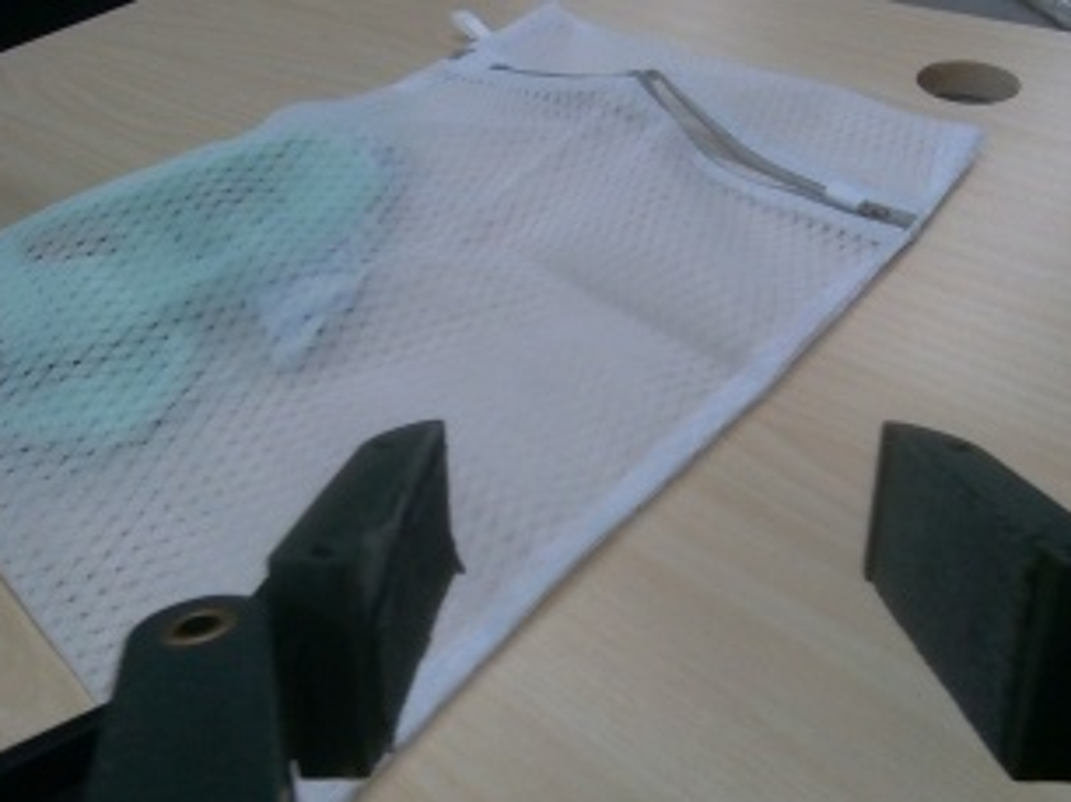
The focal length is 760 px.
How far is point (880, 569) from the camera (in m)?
0.099
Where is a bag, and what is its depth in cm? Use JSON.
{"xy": [551, 299], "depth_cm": 27.9}
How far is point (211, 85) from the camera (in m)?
0.439
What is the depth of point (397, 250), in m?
0.302
